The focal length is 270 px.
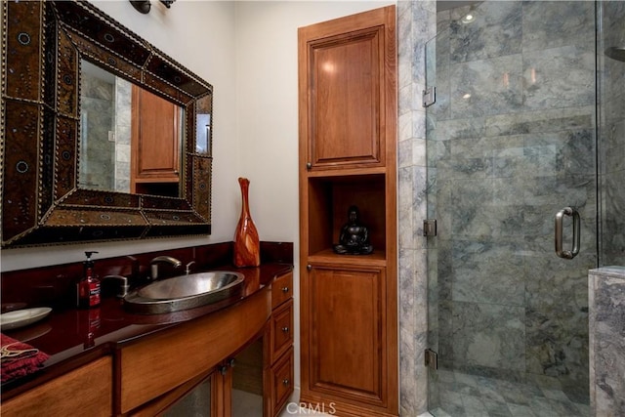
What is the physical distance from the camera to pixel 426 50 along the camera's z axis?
4.89 feet

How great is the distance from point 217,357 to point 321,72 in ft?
5.11

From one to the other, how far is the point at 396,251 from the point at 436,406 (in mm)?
878

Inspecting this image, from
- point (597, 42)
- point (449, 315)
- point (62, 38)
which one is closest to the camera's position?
point (62, 38)

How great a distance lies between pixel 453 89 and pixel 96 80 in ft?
6.24

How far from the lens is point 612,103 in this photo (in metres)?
1.23

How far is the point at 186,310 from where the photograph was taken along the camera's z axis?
2.83 ft

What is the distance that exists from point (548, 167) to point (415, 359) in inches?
54.6

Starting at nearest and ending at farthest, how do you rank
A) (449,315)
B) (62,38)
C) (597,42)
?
1. (62,38)
2. (597,42)
3. (449,315)

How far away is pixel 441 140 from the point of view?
63.0 inches

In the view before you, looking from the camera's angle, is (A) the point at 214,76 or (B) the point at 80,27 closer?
(B) the point at 80,27

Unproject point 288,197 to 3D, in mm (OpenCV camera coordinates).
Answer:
(-152, -68, 1696)

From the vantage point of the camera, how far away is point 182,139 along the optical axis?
1.41m

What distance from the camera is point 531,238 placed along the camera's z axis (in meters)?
1.70

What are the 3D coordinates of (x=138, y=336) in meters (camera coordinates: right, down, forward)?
(-0.44, 0.32, 0.68)

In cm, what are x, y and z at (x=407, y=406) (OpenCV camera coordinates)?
(51, 106, 143)

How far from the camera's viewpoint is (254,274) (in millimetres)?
1380

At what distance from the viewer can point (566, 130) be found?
155 centimetres

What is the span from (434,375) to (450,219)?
0.91m

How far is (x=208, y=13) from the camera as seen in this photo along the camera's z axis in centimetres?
161

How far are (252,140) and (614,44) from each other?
1.88 m

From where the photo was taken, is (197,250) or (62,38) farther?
(197,250)

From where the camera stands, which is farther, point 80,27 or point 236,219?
point 236,219
